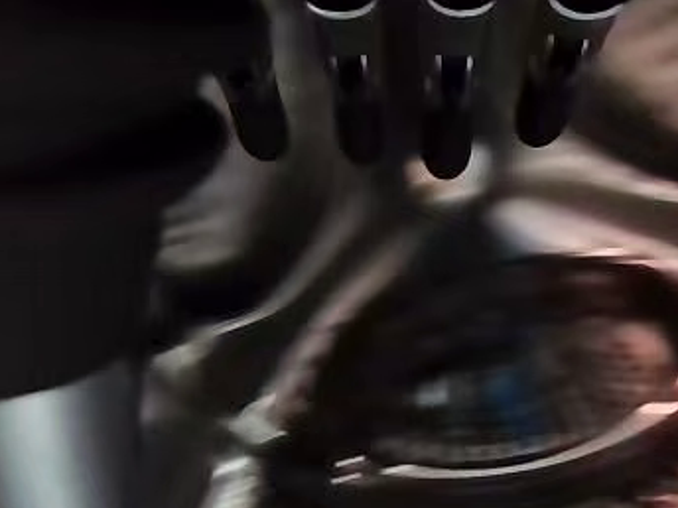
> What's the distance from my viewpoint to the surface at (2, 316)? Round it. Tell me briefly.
The surface at (2, 316) sits 9 cm from the camera.
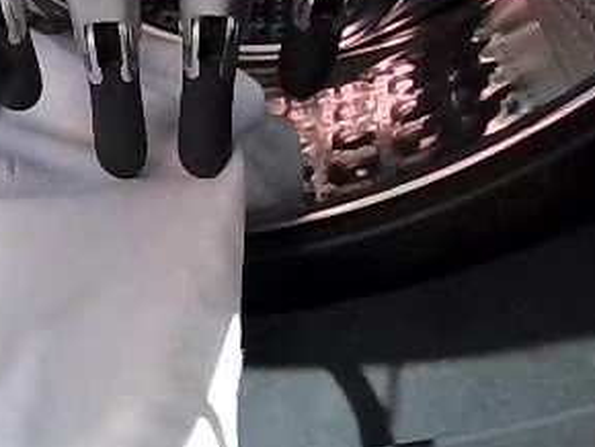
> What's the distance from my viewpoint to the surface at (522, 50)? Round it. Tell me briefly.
The surface at (522, 50) sits 58 cm from the camera.
